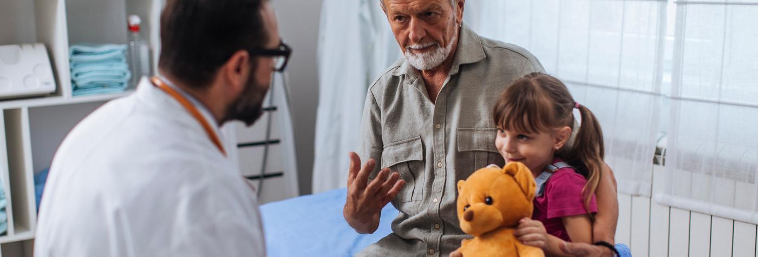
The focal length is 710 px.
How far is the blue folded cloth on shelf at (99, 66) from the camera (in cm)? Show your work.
Edges: (70, 71), (130, 71)
True span ≈ 21.9 cm
Span in pixels = 130 - 70 = 60 px
Depth = focal length · true span / span in pixels = 710 · 21.9 / 60 = 259.1 cm
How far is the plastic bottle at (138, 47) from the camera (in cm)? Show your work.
Edges: (132, 14), (134, 87)
True span ≈ 28.0 cm
Span in pixels = √((134 - 132)² + (87 - 14)²) = 73 px
Depth = focal length · true span / span in pixels = 710 · 28.0 / 73 = 272.3 cm
